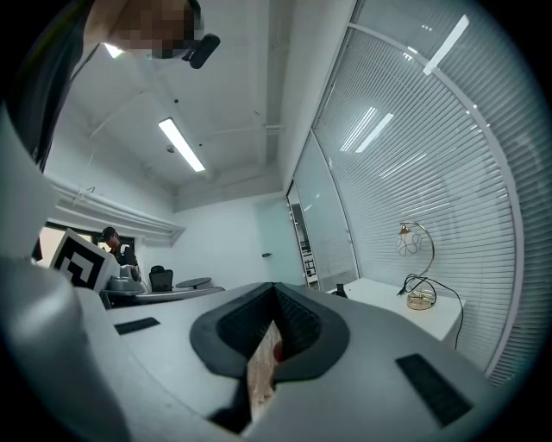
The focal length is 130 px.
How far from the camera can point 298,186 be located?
87.93 inches

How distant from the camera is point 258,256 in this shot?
302.8 cm

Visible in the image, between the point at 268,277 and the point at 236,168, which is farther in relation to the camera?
the point at 236,168

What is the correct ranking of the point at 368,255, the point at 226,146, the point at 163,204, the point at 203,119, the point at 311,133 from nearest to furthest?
the point at 368,255, the point at 311,133, the point at 203,119, the point at 226,146, the point at 163,204

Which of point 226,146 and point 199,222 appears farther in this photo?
point 199,222

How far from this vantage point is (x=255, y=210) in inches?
128.44

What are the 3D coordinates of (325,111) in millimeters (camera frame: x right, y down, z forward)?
(473, -1024, 991)

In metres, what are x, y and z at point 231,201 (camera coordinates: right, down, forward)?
(-1.161, -0.467, 3.307)

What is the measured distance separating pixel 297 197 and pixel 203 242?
8.765 feet

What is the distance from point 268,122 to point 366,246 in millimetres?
2728

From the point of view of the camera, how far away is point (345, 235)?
46.08 inches

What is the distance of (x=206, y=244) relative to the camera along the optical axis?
119.67 inches

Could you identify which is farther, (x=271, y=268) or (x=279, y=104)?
(x=271, y=268)

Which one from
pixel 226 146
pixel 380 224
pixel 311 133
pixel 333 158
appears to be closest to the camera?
pixel 380 224

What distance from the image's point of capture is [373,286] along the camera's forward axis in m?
0.745

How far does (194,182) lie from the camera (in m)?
3.406

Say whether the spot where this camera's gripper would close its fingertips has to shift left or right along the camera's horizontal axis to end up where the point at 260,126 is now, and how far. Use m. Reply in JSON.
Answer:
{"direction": "left", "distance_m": 0.262}

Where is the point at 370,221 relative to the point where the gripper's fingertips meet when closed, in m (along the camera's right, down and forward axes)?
(0.700, -0.038, 0.730)

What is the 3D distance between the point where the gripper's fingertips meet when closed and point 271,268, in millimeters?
3090

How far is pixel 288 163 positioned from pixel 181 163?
101.75 inches

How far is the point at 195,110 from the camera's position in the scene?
5.326 ft

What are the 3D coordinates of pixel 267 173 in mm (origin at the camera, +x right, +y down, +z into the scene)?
(-226, -1268, 3526)

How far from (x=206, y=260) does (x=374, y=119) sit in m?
3.716

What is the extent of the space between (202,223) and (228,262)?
1.241 m

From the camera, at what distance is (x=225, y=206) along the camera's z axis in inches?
128.72

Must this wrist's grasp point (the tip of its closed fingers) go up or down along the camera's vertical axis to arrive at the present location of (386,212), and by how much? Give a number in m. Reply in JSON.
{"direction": "up", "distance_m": 0.094}

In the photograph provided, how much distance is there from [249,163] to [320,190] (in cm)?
265.3
